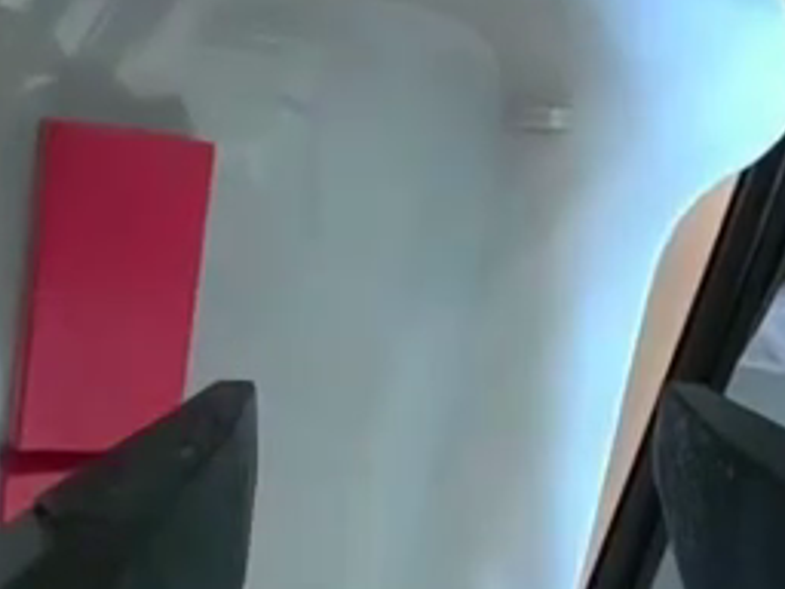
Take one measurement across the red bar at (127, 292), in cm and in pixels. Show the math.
Actual size ≈ 3.0 cm
Edges: (31, 284), (193, 299)
Size in pixels = √((193 - 31)² + (299 - 284)²) = 163 px
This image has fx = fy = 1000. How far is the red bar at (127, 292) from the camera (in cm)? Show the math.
Depth = focal length × actual size / size in pixels = 1000 × 3.0 / 163 = 18.4 cm
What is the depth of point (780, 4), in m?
0.152
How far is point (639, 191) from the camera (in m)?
0.197
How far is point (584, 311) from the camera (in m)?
0.212
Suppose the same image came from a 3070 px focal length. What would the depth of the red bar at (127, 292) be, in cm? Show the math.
Depth = focal length × actual size / size in pixels = 3070 × 3.0 / 163 = 56.5 cm
